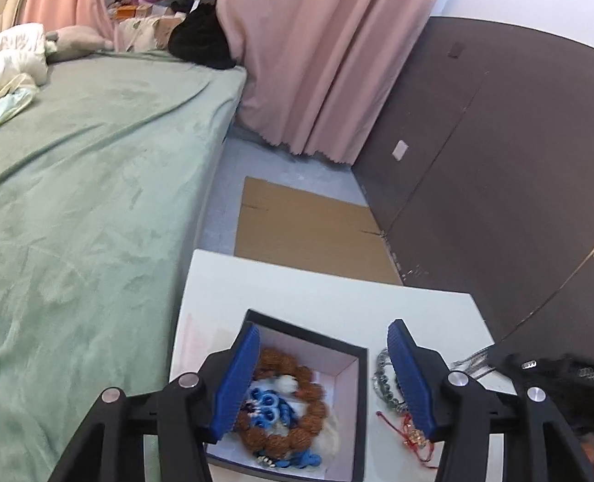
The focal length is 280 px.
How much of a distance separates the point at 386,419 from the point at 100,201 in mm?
432

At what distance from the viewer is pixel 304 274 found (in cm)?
34.7

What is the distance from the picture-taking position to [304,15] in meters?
1.128

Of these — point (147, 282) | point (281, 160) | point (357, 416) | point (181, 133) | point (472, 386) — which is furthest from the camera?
point (281, 160)

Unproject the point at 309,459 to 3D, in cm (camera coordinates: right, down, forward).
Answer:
(0.5, 16.9, 17.0)

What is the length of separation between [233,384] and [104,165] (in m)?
0.445

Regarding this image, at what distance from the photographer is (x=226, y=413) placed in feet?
0.237

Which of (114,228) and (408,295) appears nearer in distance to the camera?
(114,228)

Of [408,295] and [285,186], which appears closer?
[408,295]

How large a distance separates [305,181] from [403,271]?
727 millimetres

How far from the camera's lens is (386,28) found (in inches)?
45.38

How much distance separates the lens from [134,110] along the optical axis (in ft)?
1.784

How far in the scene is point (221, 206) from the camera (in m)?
1.133

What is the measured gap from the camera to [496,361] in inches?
6.38

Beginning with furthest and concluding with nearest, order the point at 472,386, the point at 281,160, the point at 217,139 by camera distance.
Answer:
the point at 281,160 → the point at 217,139 → the point at 472,386

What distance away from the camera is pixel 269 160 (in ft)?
5.170

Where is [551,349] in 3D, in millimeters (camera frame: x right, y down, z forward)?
(640, 273, 453)

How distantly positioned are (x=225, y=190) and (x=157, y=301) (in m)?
1.027

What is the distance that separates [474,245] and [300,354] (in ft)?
2.703

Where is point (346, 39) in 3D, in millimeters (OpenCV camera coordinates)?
(228, -1057, 1180)

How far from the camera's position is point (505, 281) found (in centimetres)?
65.7

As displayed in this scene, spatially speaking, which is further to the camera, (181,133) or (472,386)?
(181,133)

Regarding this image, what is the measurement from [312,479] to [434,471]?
0.540ft
